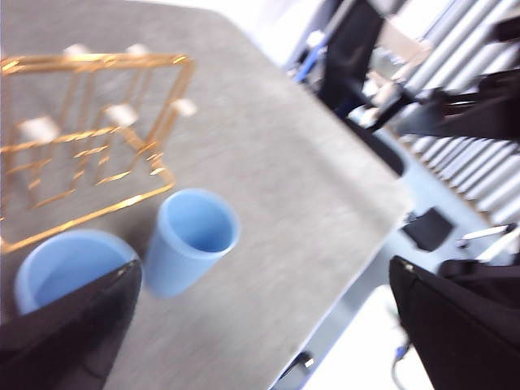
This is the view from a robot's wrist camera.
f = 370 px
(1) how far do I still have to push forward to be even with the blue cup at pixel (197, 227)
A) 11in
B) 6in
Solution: A) 11in
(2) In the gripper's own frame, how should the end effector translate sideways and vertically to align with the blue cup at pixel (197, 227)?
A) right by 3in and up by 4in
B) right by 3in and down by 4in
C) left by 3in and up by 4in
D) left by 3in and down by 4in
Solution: D) left by 3in and down by 4in
